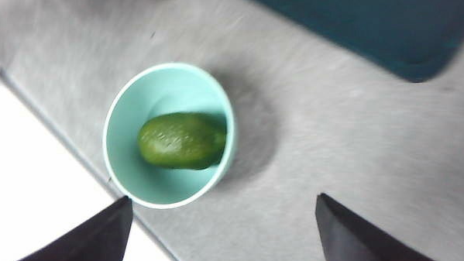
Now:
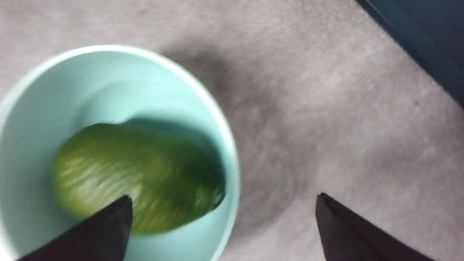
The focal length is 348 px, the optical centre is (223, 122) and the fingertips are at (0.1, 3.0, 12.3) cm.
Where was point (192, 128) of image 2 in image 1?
[213, 112]
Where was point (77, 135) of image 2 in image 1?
[148, 121]
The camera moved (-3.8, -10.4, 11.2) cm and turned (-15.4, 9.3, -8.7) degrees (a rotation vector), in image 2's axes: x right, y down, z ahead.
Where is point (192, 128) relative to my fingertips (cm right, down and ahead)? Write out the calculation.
In image 1: (213, 112)
Lens distortion: small
Corrected for the turn = (213, 112) rotated by (15.4, -9.3, 8.7) degrees = (163, 8)
Shift in y = 8 − 128 = -120 px
Pixels from centre = 8 − 122 = -114 px
Depth = (focal length × move down − pixels from centre × move ahead) / shift = (348 × (-10.4) − (-114) × 11.2) / (-120) = (-3619.2 − (-1276.8)) / (-120) = -2342.4 / (-120) = 19.5 cm
Right of the camera = (x − centre x) × depth / focal length = (192 − 223) × 19.5 / 348 = -1.7 cm
Down from the camera = (y − centre y) × depth / focal length = (128 − 122) × 19.5 / 348 = 0.3 cm
Offset = (right, down, depth) − fingertips = (-1.7, 0.3, 19.5) − (0.1, 3.0, 12.3) = (-1.8, -2.7, 7.2) cm
If I closed now, would that point be between the fingertips? no
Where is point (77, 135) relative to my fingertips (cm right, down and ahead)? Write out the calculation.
In image 1: (148, 121)
Lens distortion: small
Corrected for the turn = (148, 121) rotated by (15.4, -9.3, 8.7) degrees = (90, 5)
Shift in y = 5 − 135 = -130 px
Pixels from centre = 5 − 122 = -117 px
Depth = (focal length × move down − pixels from centre × move ahead) / shift = (348 × (-10.4) − (-117) × 11.2) / (-130) = (-3619.2 − (-1310.4)) / (-130) = -2308.8 / (-130) = 17.8 cm
Right of the camera = (x − centre x) × depth / focal length = (77 − 223) × 17.8 / 348 = -7.5 cm
Down from the camera = (y − centre y) × depth / focal length = (135 − 122) × 17.8 / 348 = 0.7 cm
Offset = (right, down, depth) − fingertips = (-7.5, 0.7, 17.8) − (0.1, 3.0, 12.3) = (-7.6, -2.3, 5.5) cm
If I closed now, would that point be between the fingertips? no
